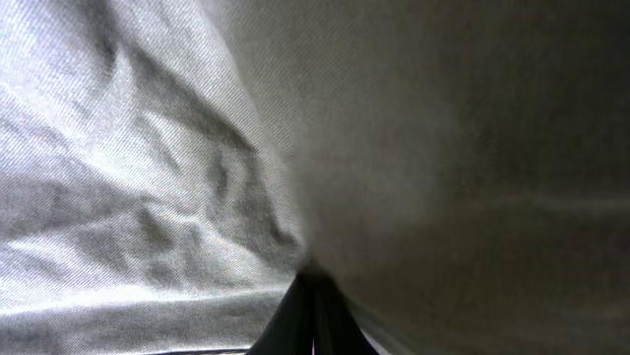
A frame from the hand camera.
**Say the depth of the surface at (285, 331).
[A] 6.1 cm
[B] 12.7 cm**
A

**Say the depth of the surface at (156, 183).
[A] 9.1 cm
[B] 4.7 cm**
A

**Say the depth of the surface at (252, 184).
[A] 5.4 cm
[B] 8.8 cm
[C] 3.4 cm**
B

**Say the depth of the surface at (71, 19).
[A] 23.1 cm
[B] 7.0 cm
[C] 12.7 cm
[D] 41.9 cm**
B

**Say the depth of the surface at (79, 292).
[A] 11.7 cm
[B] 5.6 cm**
A

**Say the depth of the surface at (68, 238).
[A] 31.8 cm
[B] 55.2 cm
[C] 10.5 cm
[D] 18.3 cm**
C

